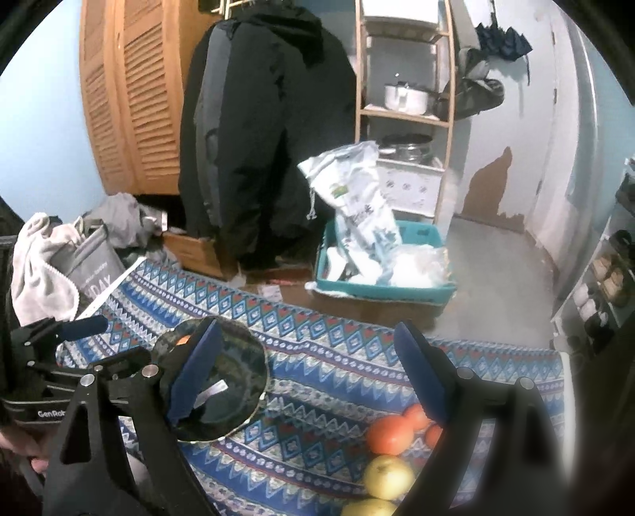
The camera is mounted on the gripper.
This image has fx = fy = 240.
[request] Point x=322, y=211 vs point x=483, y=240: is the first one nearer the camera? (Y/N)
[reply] Y
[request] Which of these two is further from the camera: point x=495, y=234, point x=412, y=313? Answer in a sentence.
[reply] Depth comparison of point x=495, y=234 and point x=412, y=313: the farther is point x=495, y=234.
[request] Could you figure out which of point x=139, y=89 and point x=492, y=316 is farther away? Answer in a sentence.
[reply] Between point x=139, y=89 and point x=492, y=316, the object deeper in the scene is point x=492, y=316.
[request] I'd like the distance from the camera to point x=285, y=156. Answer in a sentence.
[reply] Along the camera's viewing axis, point x=285, y=156 is 0.599 m out.
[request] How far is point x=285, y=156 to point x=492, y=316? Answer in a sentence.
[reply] distance from point x=285, y=156 to point x=492, y=316 is roughly 1.039 m
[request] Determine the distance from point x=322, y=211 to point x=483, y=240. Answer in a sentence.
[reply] Going straight from point x=322, y=211 to point x=483, y=240 covers 1.209 m.
